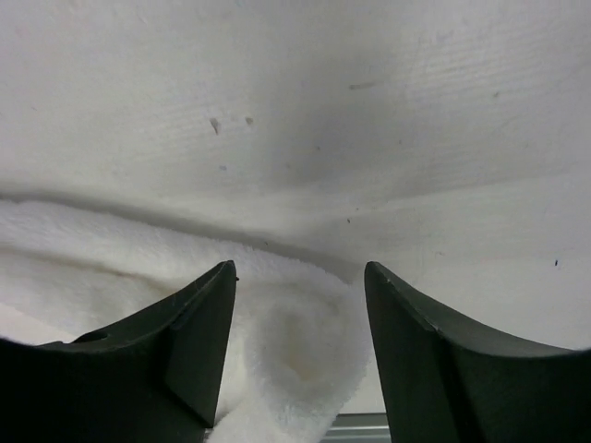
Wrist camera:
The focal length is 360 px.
i need the depth for the surface at 157,272
Use mm. A rough figure will do. Reply in plain English. The z-distance from the camera to the surface at 157,272 is 214 mm.
Length of the straight line joining the surface at 440,220 and the surface at 157,272 (mm)? A rough figure will do. Reply in plain English. From the surface at 440,220 to the surface at 157,272 it is 160 mm.
At what distance from the camera does the surface at 440,220 appear (mm)? A rough figure will do. Reply in plain English. The z-distance from the camera to the surface at 440,220 is 178 mm.
When you look at this photo, can you tell me which of the two, the surface at 60,274 or the surface at 434,410, is positioned farther away from the camera that took it? Reply in plain English. Measured from the camera, the farther of the surface at 60,274 and the surface at 434,410 is the surface at 60,274.
Which is closer to the camera if you compare the surface at 44,274 and the surface at 210,103? Reply in plain English. In this photo, of the surface at 44,274 and the surface at 210,103, the one closer to the camera is the surface at 210,103.
Give me the depth of the surface at 307,180. Use mm. A rough figure will do. Reply in plain English. The camera's distance to the surface at 307,180 comes out to 170 mm.
